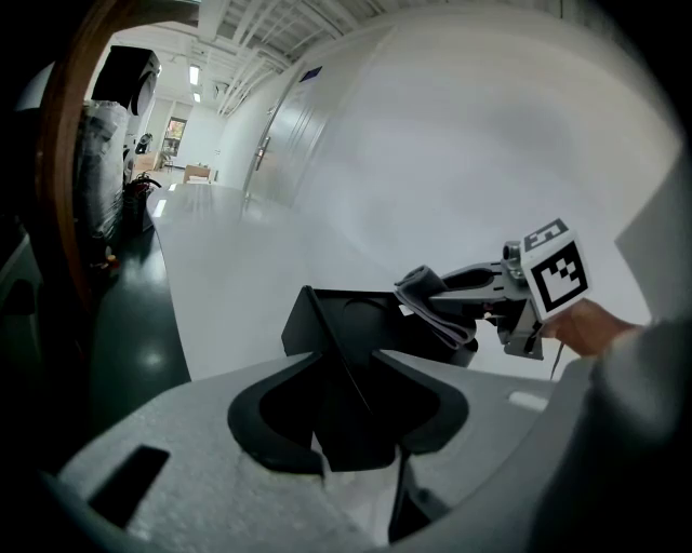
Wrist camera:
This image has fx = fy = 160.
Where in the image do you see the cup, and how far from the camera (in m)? I'd need a view that shows the cup, and this one doesn't.
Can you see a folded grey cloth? Yep.
